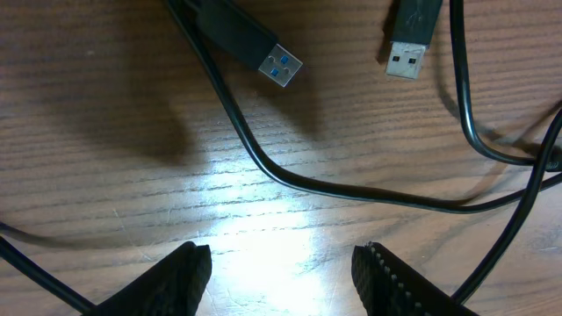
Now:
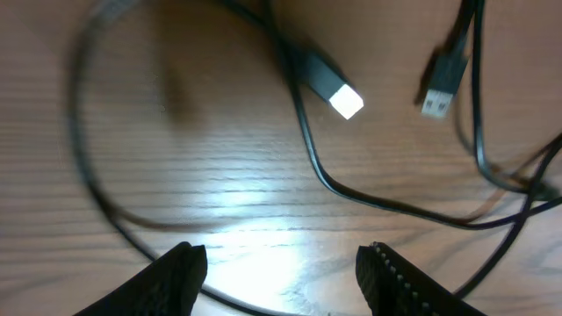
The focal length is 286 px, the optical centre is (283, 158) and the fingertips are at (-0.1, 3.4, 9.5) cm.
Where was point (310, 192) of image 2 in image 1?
[257, 186]
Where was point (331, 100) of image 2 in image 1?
[261, 65]
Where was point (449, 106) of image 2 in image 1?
[422, 61]
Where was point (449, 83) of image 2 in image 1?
[419, 30]
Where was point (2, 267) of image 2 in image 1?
out of view
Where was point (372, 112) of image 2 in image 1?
[322, 77]
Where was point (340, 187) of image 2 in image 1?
[294, 177]
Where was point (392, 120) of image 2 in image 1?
[350, 86]
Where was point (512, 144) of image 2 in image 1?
[514, 103]
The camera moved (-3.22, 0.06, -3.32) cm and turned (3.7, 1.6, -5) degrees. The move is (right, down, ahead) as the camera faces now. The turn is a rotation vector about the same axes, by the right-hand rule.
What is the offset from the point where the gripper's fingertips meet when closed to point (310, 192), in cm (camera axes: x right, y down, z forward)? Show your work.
Match in image 1: (257, 186)
Lens distortion: small
Corrected for the turn = (257, 186) rotated by (-3.7, -1.6, 5) degrees = (246, 202)
Parallax in x = 246 - 310 = -64 px
Pixels from centre = 246 - 283 = -37 px
Depth = (focal length * move right - pixels from centre * move ahead) / parallax = (286 * (-3.22) - (-37) * (-3.32)) / (-64) = (-920.92 - 122.84) / (-64) = -1043.76 / (-64) = 16.3 cm
Right of the camera = (x - centre x) * depth / focal length = (310 - 283) * 16.3 / 286 = 1.5 cm
Down from the camera = (y - centre y) * depth / focal length = (192 - 158) * 16.3 / 286 = 1.9 cm
From the fingertips = (right, down, depth) - fingertips = (1.5, 1.9, 16.3) - (-0.1, 3.4, 9.5) = (1.6, -1.5, 6.8) cm
Would closing now pinch that exact spot? no
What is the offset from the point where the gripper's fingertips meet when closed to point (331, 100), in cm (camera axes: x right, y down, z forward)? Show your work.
Match in image 1: (261, 65)
Lens distortion: small
Corrected for the turn = (261, 65) rotated by (-3.7, -1.6, 5) degrees = (261, 83)
Parallax in x = 261 - 331 = -70 px
Pixels from centre = 261 - 283 = -22 px
Depth = (focal length * move right - pixels from centre * move ahead) / parallax = (286 * (-3.22) - (-22) * (-3.32)) / (-70) = (-920.92 - 73.04) / (-70) = -993.96 / (-70) = 14.2 cm
Right of the camera = (x - centre x) * depth / focal length = (331 - 283) * 14.2 / 286 = 2.4 cm
Down from the camera = (y - centre y) * depth / focal length = (100 - 158) * 14.2 / 286 = -2.9 cm
From the fingertips = (right, down, depth) - fingertips = (2.4, -2.9, 14.2) - (-0.1, 3.4, 9.5) = (2.5, -6.3, 4.7) cm
Would closing now pinch that exact spot? no
